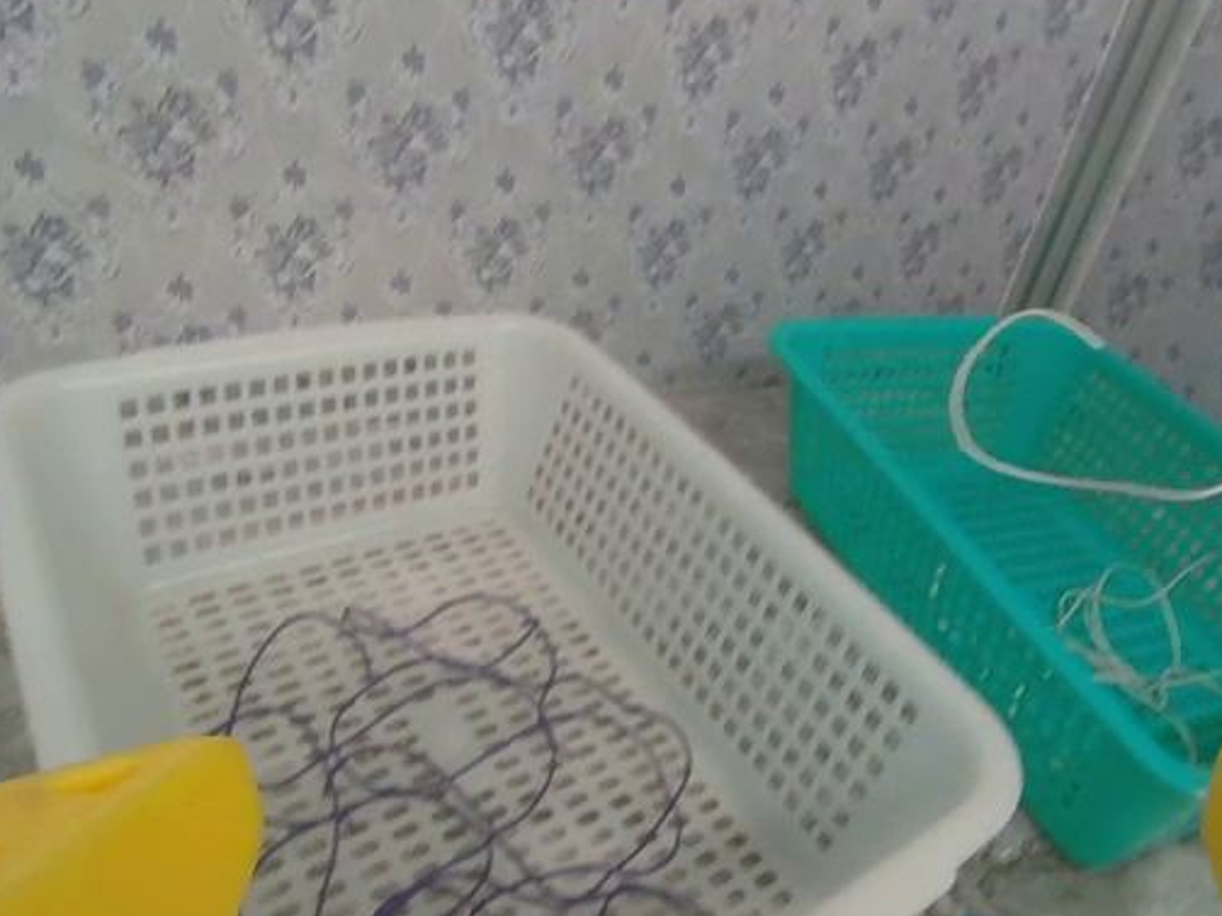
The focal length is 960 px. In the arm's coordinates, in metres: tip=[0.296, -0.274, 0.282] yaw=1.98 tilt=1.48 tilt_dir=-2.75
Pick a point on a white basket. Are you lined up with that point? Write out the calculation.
White basket: at (183, 499)
Where the gripper would land if lowered vertically: below the image
Gap right in the image ≈ -0.199 m
Gap up in the image ≈ 0.285 m
Image right, in the arm's axes = (cos(yaw), sin(yaw)) = (cos(1.98), sin(1.98)) = (-0.398, 0.917)
Image up, in the arm's axes = (-sin(yaw), cos(yaw)) = (-0.917, -0.398)
Move = gap right · image right + gap up · image up = -0.199 · (-0.398, 0.917) + 0.285 · (-0.917, -0.398) = (-0.182, -0.296) m
New position = tip + move = (0.296, -0.274) + (-0.182, -0.296) = (0.114, -0.570) m
Distance to move = √((-0.182)² + (-0.296)²) = 0.347 m
Lined up (within 0.02 m)? 0.347 ≥ 0.02, so no
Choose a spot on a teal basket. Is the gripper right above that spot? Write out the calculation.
Teal basket: at (972, 552)
Where the gripper would land if lowered vertically: below the image
Gap right in the image ≈ 0.146 m
Gap up in the image ≈ 0.271 m
Image right, in the arm's axes = (cos(yaw), sin(yaw)) = (cos(1.98), sin(1.98)) = (-0.398, 0.917)
Image up, in the arm's axes = (-sin(yaw), cos(yaw)) = (-0.917, -0.398)
Move = gap right · image right + gap up · image up = 0.146 · (-0.398, 0.917) + 0.271 · (-0.917, -0.398) = (-0.307, 0.026) m
New position = tip + move = (0.296, -0.274) + (-0.307, 0.026) = (-0.011, -0.248) m
Distance to move = √((-0.307)² + 0.026²) = 0.308 m
Lined up (within 0.02 m)? 0.308 ≥ 0.02, so no
